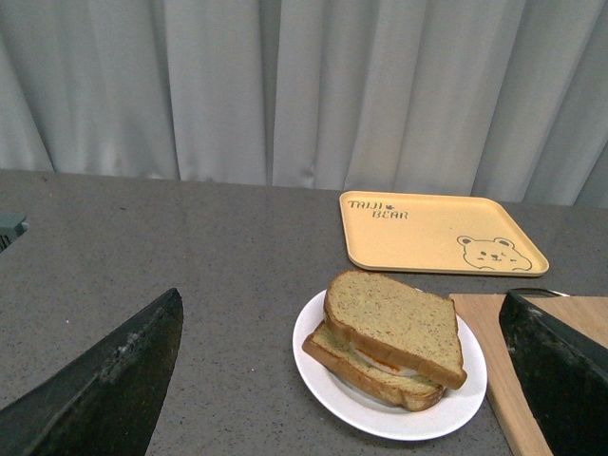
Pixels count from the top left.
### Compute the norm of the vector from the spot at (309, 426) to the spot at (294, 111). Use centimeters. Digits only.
51

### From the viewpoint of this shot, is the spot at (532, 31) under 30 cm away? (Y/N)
N.

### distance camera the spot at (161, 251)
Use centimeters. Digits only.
56

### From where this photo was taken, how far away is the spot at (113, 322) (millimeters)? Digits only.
441

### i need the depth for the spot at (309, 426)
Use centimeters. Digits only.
35

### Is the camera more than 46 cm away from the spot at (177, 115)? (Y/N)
Y.

